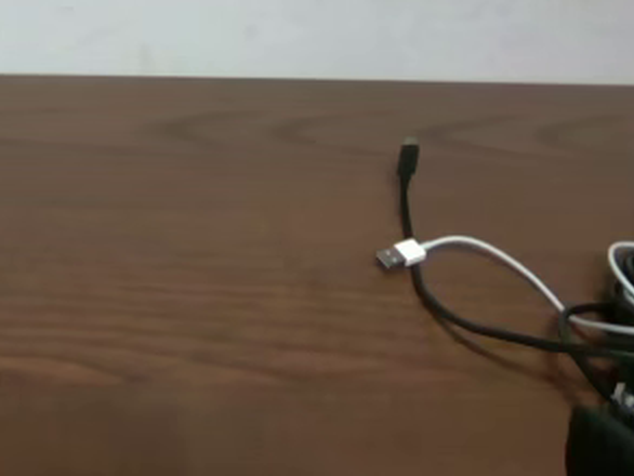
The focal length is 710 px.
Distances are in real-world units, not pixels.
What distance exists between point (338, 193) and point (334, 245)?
0.193 ft

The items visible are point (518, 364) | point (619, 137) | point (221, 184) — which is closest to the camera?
point (518, 364)

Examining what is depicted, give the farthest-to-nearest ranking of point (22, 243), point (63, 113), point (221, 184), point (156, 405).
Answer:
point (63, 113), point (221, 184), point (22, 243), point (156, 405)

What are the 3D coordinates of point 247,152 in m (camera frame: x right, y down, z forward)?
(-0.050, -0.061, 0.497)

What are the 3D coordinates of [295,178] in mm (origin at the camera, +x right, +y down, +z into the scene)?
(-16, -41, 474)

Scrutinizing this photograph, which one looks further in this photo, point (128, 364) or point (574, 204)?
point (574, 204)

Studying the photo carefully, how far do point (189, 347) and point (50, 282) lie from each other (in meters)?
0.089

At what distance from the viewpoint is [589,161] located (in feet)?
1.735

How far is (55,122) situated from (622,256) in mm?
391

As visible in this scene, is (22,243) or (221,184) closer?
(22,243)

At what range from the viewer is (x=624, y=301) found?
0.360 m

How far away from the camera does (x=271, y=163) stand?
488mm

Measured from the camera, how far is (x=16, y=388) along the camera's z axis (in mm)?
306

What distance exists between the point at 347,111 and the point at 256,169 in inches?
4.76

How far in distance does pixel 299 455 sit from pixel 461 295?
0.139 m

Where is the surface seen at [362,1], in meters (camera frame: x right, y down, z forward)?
(0.037, -0.198, 0.579)

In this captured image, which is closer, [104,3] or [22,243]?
[22,243]

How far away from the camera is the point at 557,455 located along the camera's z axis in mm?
309

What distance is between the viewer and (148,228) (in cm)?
41.2

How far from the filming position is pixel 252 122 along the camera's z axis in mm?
536

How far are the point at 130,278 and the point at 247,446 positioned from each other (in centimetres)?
12.4

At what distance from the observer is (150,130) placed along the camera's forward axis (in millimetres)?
513

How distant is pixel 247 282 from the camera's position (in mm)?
381
